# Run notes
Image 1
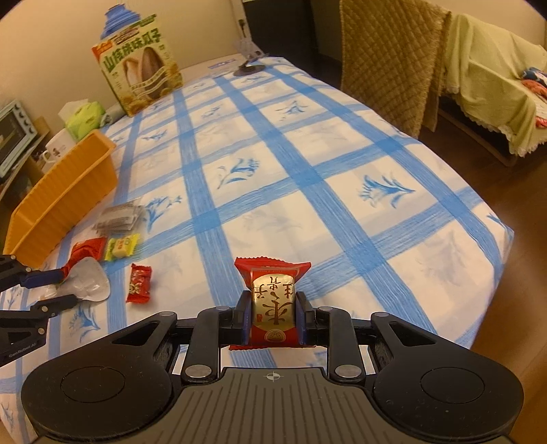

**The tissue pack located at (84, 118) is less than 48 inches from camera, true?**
yes

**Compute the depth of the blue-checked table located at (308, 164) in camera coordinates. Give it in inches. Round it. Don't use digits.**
eleven inches

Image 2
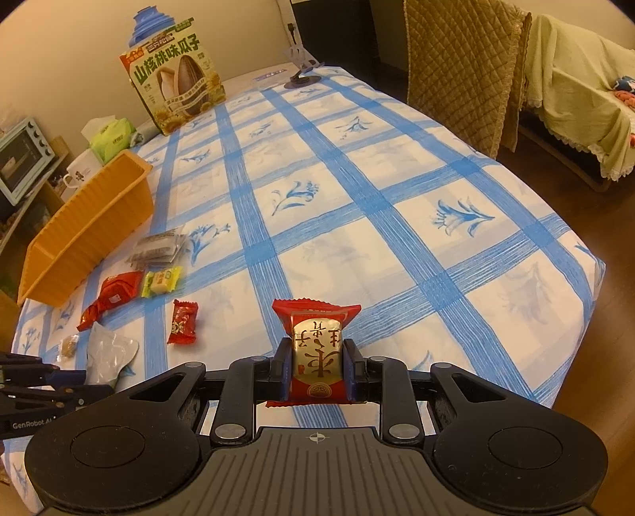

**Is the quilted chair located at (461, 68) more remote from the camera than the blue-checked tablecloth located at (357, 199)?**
yes

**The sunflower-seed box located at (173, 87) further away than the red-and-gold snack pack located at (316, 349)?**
yes

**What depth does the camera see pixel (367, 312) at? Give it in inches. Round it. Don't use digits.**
eight inches

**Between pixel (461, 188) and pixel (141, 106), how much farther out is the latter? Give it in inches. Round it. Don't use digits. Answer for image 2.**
thirty-one inches

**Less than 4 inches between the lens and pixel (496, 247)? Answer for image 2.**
no

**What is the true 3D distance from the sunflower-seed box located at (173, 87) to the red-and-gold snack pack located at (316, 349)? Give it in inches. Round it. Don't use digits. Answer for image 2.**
twenty-seven inches

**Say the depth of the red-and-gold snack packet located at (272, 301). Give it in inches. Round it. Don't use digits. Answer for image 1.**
five inches

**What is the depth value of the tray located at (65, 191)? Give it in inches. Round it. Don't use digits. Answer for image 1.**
eleven inches

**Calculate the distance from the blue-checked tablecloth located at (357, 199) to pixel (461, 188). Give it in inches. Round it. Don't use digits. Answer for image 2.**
four inches

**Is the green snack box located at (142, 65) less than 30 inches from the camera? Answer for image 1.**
yes

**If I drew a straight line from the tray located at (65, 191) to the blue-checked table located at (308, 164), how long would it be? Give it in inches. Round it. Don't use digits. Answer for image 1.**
thirteen inches

